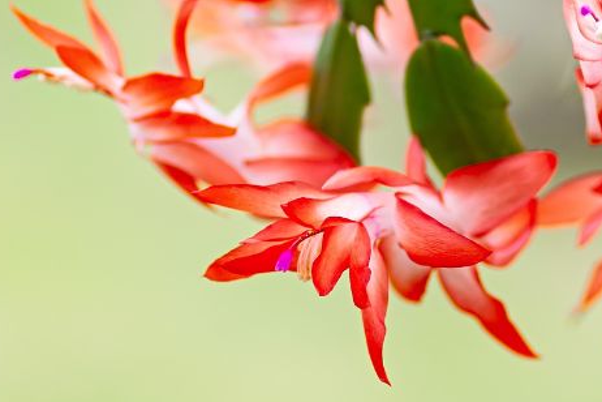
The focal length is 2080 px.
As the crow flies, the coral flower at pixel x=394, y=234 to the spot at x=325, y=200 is 1.0 inches.
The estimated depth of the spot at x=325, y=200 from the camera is 19.3 inches.
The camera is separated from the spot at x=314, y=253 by 19.5 inches.
